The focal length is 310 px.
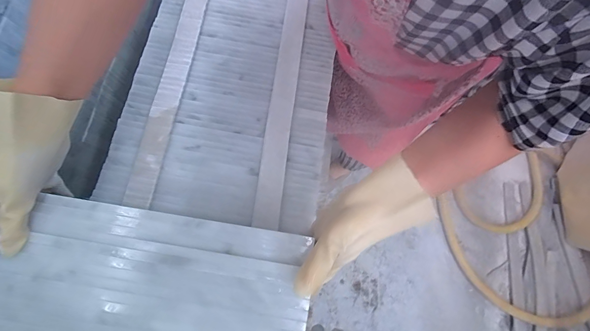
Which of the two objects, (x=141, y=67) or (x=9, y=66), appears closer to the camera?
(x=9, y=66)

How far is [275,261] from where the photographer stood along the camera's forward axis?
0.305 metres

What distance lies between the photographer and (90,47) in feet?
0.934

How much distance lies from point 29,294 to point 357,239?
0.311 m

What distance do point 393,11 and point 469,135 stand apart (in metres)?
0.131

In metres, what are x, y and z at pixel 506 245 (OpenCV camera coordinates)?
(0.768, 0.290, 1.114)

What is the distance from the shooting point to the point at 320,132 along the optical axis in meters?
0.466

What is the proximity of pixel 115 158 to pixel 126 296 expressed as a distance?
22.0 cm

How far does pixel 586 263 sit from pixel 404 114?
118.3cm

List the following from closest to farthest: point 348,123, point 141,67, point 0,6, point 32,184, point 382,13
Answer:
point 382,13
point 32,184
point 0,6
point 141,67
point 348,123

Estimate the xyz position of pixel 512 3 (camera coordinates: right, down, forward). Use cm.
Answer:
(12.9, -9.6, 18.2)

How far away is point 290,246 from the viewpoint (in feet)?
1.016

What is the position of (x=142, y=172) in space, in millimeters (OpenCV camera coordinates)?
(-213, 10, 428)

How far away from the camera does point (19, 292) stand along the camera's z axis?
28.6 centimetres

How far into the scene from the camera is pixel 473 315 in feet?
3.414

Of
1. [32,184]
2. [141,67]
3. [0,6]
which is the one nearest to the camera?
[32,184]

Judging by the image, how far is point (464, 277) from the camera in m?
1.072

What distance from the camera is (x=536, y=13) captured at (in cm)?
17.1

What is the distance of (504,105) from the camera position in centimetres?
25.9

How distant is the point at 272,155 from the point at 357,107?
238 mm

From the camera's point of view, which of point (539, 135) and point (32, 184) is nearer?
point (539, 135)

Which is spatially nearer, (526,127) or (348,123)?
(526,127)

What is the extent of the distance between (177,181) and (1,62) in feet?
0.816
